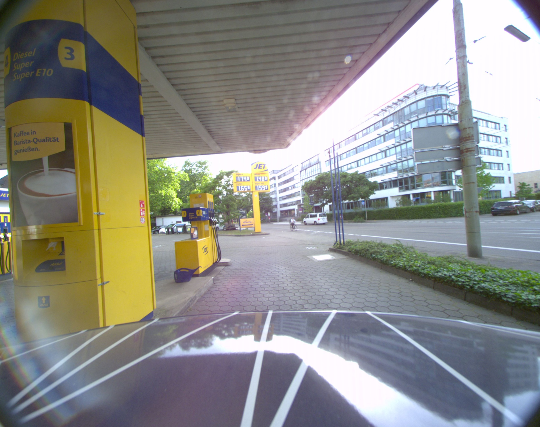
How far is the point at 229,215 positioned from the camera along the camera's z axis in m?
25.4

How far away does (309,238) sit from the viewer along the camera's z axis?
15296mm

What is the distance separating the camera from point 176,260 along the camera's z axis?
4569 mm

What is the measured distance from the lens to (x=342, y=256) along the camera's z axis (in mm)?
7300

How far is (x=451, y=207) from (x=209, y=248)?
30126 millimetres

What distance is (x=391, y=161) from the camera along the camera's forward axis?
36.1 metres

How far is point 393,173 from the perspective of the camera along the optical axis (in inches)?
1420

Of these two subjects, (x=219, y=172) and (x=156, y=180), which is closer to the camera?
(x=219, y=172)

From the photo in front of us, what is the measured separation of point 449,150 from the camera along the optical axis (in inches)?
246

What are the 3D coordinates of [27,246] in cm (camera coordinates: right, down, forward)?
(-221, 28, 172)

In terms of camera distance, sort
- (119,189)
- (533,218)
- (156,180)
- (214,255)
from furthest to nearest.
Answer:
(156,180), (533,218), (214,255), (119,189)

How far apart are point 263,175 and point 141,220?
62.6 feet

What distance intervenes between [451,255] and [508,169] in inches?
2515

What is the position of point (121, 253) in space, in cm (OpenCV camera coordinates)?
(-181, 46, 230)

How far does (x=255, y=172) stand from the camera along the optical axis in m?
20.8

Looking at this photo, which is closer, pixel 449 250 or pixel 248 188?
pixel 449 250

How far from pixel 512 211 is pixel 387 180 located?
60.6 feet

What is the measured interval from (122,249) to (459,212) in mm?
32863

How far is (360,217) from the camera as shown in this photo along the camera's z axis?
111ft

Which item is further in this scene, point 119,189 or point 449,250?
point 449,250

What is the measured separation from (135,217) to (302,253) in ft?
24.3

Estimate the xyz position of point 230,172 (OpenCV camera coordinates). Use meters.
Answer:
(-5.65, -5.91, 26.25)

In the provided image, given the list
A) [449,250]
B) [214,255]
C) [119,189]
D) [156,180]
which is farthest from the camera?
[156,180]
